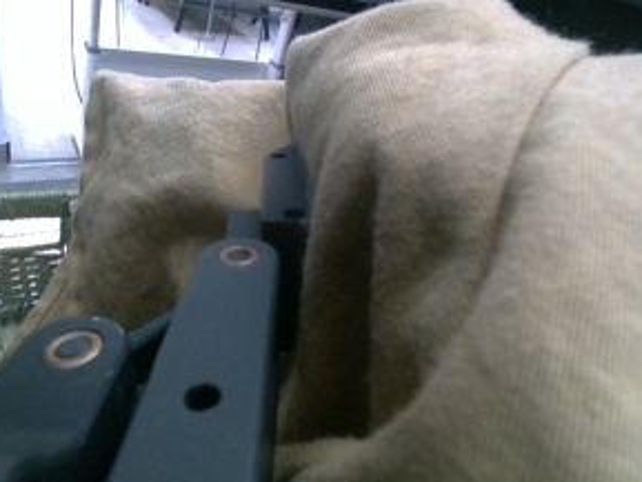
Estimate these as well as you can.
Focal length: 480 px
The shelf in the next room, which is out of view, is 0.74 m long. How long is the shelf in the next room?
The shelf in the next room is 0.74 m long.
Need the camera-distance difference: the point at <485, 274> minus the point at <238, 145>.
-58 mm
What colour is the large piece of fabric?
Tan or beige
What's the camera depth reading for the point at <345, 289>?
77 mm
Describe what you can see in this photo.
Folds of soft, ribbed-looking fabric fill much of the view, with the dark linkage of a gripper reaching in from the lower left. Behind them is a bright background with a pale metal frame, and something green and woven-looking sits at the left edge.
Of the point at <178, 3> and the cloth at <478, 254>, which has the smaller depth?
The cloth at <478, 254>
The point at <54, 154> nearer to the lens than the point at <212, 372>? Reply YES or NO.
NO
